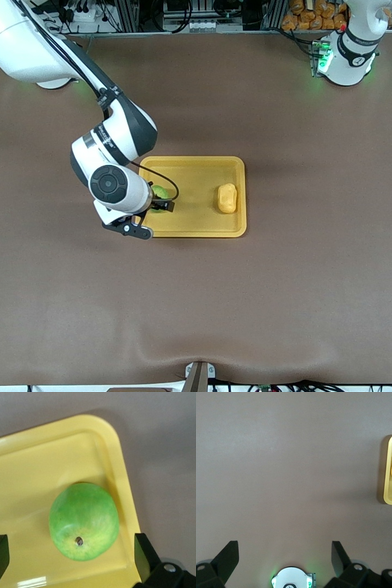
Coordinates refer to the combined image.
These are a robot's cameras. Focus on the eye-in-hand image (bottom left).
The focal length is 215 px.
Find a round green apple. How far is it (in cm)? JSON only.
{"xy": [83, 521], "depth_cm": 21.0}
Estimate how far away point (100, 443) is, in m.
0.237
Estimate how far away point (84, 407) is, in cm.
23.7
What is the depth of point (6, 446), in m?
0.225
